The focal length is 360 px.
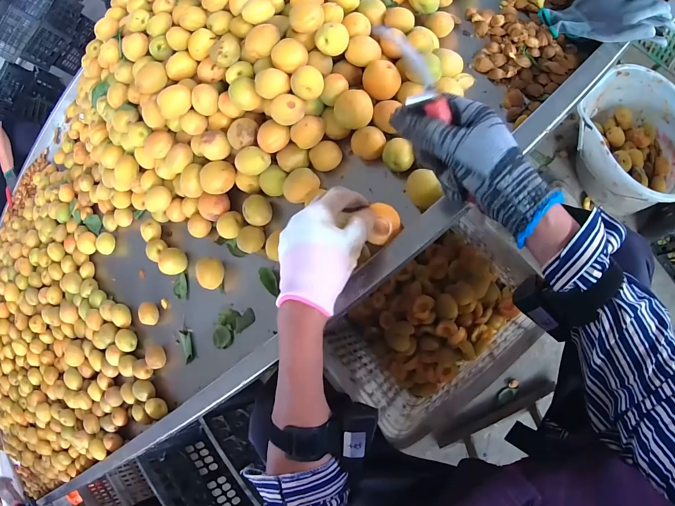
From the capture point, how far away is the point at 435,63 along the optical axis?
37.5 centimetres

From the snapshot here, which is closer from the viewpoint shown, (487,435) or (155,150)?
(155,150)

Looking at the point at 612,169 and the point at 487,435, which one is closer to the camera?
the point at 612,169

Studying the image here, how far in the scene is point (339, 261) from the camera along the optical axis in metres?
0.309

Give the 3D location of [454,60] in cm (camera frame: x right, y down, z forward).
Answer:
(15.6, -24.8, 39.5)

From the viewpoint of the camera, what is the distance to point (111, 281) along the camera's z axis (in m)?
0.625

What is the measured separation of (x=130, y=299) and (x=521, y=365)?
837 mm

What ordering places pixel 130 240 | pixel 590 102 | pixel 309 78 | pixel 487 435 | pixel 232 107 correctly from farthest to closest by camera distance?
1. pixel 487 435
2. pixel 130 240
3. pixel 590 102
4. pixel 232 107
5. pixel 309 78

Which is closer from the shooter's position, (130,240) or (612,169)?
(612,169)

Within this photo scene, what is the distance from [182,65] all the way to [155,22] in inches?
3.95

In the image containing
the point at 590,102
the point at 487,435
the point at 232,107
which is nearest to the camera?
the point at 232,107

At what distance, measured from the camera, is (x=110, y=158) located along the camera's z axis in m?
0.529

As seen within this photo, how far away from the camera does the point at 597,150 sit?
19.19 inches

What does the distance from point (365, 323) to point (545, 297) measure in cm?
54.1

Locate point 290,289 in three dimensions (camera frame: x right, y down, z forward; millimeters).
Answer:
(-41, 32, 305)

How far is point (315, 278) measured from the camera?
0.980ft

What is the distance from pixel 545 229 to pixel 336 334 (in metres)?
0.506

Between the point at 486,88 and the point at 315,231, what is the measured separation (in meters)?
0.309

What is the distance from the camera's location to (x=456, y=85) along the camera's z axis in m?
0.401

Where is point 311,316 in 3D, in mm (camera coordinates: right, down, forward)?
(-22, 53, 296)

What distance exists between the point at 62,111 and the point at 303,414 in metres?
1.137

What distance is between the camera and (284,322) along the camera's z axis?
30.7 centimetres

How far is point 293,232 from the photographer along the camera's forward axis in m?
0.321
